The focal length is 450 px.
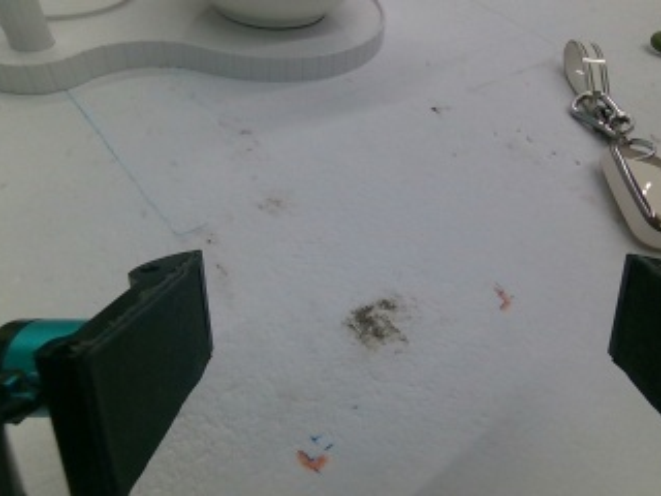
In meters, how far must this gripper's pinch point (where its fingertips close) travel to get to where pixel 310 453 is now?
0.067

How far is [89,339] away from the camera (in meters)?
0.062

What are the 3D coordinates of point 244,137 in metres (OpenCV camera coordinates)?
(-0.044, -0.057, 0.238)

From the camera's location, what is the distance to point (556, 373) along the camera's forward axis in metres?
0.162

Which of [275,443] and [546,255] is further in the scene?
[546,255]

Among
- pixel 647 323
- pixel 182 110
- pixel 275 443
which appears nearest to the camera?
pixel 647 323

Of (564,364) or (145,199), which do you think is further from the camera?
(145,199)

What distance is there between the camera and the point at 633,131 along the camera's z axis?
0.910 feet

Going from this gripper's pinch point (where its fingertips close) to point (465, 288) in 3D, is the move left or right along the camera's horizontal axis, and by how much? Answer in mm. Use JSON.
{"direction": "right", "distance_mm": 38}

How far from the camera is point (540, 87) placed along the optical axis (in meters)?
0.303

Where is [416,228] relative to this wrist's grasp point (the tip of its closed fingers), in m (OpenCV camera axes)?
(0.021, -0.016, 0.092)

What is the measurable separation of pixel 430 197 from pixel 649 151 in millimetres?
149

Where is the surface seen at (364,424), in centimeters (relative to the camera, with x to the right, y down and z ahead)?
(1.1, 5.8, 14.6)

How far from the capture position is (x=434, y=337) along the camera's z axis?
0.168 m

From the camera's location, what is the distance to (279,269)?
0.184 metres

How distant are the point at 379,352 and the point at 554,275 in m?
0.091

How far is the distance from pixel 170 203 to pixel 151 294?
0.445 feet

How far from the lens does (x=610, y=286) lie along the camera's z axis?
0.191 m

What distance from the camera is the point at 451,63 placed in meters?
0.314

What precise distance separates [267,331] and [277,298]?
0.015 m

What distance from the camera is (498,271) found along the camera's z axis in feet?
0.627

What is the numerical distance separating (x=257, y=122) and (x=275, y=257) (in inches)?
3.70

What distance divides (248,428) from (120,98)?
7.69 inches

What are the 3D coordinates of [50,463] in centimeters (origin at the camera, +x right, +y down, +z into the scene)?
(-7.4, 5.7, 12.4)

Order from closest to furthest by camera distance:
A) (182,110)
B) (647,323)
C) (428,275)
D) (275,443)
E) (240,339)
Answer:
1. (647,323)
2. (275,443)
3. (240,339)
4. (428,275)
5. (182,110)

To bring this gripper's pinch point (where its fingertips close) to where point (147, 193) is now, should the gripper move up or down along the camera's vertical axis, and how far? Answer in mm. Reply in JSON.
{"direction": "up", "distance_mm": 32}
